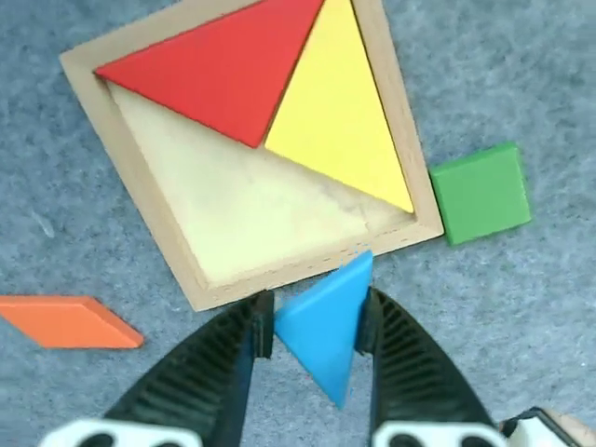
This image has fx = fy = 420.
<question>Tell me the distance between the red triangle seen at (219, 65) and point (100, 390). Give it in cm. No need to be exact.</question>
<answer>19 centimeters.</answer>
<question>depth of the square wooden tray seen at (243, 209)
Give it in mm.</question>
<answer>189 millimeters.</answer>
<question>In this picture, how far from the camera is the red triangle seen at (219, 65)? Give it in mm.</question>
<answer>161 millimeters.</answer>
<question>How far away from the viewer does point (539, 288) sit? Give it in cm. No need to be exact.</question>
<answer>20 centimeters.</answer>
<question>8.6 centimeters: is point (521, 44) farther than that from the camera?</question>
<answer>Yes.</answer>
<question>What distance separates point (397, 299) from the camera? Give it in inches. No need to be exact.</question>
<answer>8 inches.</answer>
